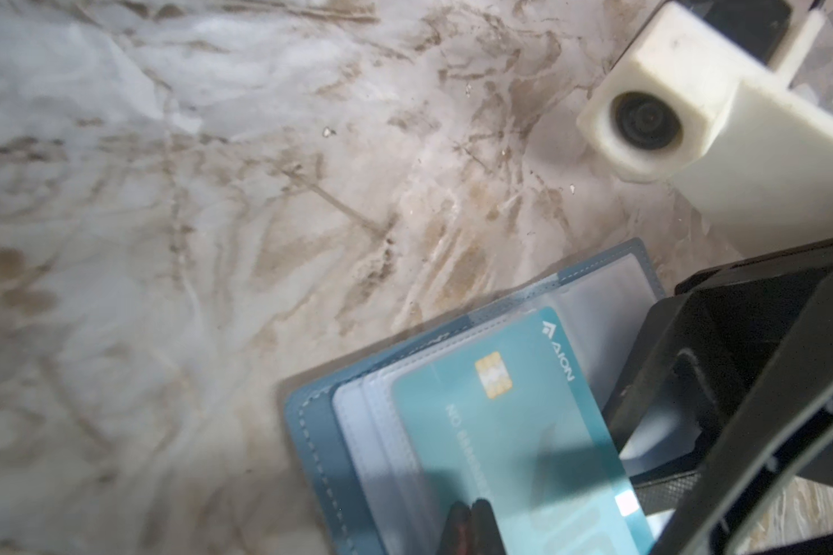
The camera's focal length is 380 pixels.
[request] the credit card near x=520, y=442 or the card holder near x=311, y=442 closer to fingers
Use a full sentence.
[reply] When the credit card near x=520, y=442 and the card holder near x=311, y=442 are compared by distance to the fingertips, the closer is the credit card.
